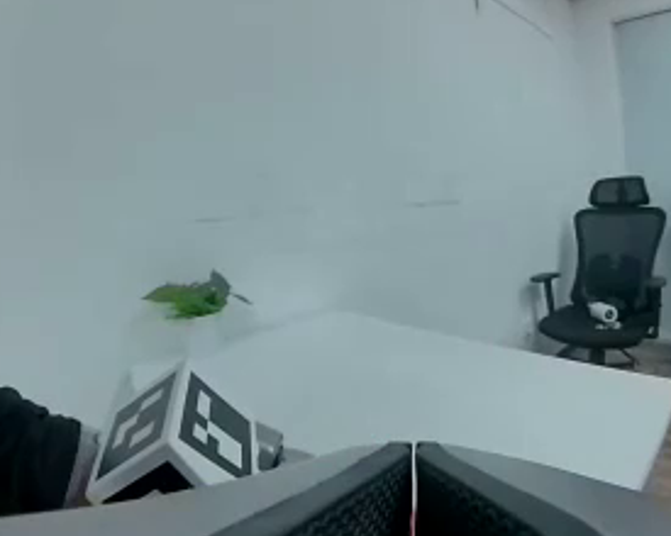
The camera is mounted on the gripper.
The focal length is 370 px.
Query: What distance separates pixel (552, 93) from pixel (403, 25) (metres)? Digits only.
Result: 1.20
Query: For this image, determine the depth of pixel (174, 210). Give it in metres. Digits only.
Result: 0.92
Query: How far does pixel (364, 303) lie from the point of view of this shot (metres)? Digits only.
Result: 1.23
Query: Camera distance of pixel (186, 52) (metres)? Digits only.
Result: 0.89
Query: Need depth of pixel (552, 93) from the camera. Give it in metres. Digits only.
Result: 1.81
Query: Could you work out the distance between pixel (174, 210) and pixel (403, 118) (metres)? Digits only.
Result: 0.83
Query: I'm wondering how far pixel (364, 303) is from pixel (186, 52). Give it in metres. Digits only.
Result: 0.90
